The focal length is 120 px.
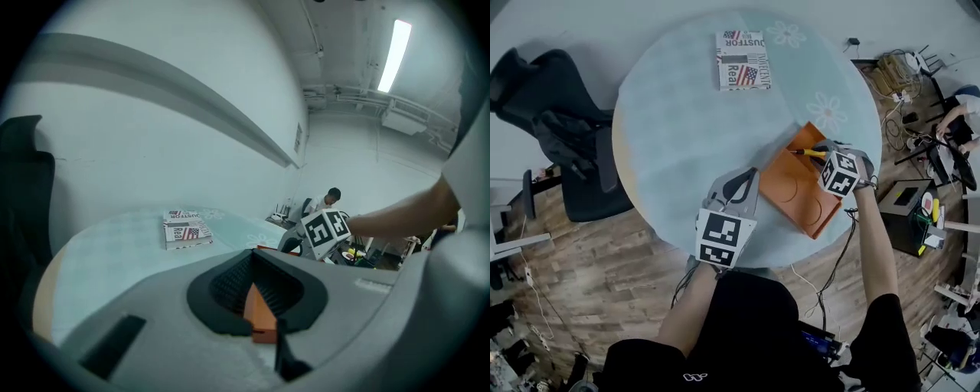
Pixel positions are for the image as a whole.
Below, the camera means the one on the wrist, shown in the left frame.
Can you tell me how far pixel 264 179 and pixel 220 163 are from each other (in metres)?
0.844

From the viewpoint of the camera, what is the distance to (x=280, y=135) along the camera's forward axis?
1.399m

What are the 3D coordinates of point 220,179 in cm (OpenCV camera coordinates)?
(-23.1, -13.5, 100.0)

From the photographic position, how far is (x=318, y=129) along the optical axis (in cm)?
239.6

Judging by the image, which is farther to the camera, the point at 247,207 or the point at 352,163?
the point at 352,163

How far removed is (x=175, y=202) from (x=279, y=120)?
1.444 metres

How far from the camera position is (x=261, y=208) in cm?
180.2

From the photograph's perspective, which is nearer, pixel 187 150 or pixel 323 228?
pixel 323 228

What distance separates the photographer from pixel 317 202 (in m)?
1.990

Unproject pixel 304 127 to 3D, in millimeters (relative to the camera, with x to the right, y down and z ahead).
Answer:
(1305, -1541, 2266)

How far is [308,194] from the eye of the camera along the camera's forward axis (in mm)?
2650

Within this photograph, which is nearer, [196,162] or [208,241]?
[208,241]

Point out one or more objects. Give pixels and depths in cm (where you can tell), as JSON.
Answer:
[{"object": "book", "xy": [186, 228], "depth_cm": 40.3}, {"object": "box", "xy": [259, 310]}]

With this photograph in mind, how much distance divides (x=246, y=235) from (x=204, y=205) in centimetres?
53.4

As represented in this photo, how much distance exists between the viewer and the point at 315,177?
255.4 cm

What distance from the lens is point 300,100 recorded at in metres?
1.765

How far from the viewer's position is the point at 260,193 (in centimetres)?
166.2

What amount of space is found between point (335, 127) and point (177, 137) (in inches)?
128.63
